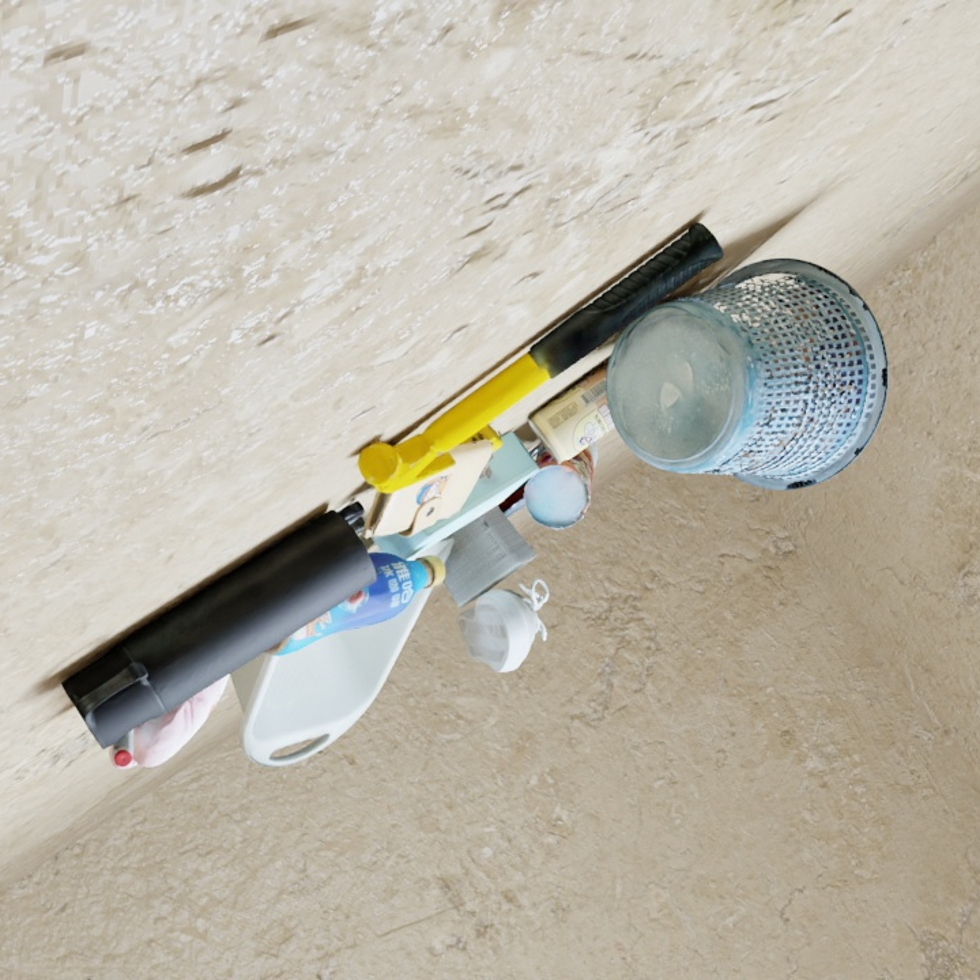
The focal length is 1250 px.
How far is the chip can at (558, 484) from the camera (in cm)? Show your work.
Edge pixels: (589, 450), (535, 522)
Physical size across the view ≈ 9.9 cm
Apparent size = √((589 - 535)² + (522 - 450)²) = 90 px
Depth = focal length × physical size / apparent size = 1250 × 9.9 / 90 = 137.5 cm
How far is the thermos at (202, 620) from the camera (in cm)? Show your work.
Edge pixels: (75, 707), (363, 522)
Physical size across the view ≈ 25.8 cm
Apparent size = √((363 - 75)² + (707 - 522)²) = 342 px
Depth = focal length × physical size / apparent size = 1250 × 25.8 / 342 = 94.3 cm
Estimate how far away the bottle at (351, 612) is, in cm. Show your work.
Edge pixels: (274, 653), (443, 561)
Physical size across the view ≈ 17.1 cm
Apparent size = √((443 - 274)² + (653 - 561)²) = 192 px
Depth = focal length × physical size / apparent size = 1250 × 17.1 / 192 = 111.3 cm
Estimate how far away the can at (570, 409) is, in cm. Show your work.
Edge pixels: (528, 426), (606, 370)
Physical size across the view ≈ 9.6 cm
Apparent size = √((606 - 528)² + (426 - 370)²) = 96 px
Depth = focal length × physical size / apparent size = 1250 × 9.6 / 96 = 125.0 cm
